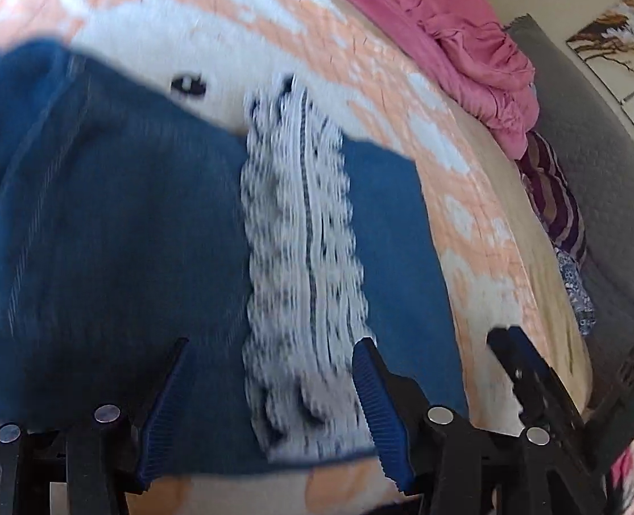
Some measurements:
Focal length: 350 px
### The blue pants at pixel column 91, row 240 — depth? Answer in cm.
9.2

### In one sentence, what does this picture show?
Black gripper fingers with blue pads are held over dark blue fabric with white lacy trim, which is spread on an orange and white patterned cloth.

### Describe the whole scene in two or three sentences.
Dark blue fabric, which looks like a folded garment, lies on an orange and white patterned cloth, with a strip of white lacy trim lying along it. Black gripper fingers with blue inner pads reach in from the bottom of the view. In the background are a bunched pink cloth, a striped purple fabric item and a grey surface that looks like part of a sofa.

### Okay, how far behind the surface at column 38, row 439 does the surface at column 105, row 257 sit? Answer in cm.
4.0

### How far does the camera sit from the surface at column 126, row 17? Answer in cm.
18.9

